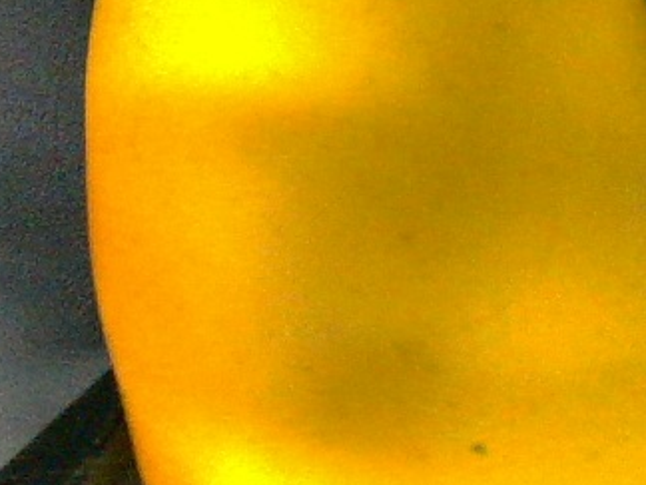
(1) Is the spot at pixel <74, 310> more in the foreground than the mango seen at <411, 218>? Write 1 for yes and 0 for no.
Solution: 0
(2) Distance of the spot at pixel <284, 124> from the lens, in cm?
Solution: 6.2
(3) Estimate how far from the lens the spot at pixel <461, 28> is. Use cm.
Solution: 6.1
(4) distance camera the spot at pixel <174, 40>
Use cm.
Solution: 6.4
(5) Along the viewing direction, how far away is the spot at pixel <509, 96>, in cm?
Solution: 6.1
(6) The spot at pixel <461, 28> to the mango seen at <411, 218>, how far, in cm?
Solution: 1.5
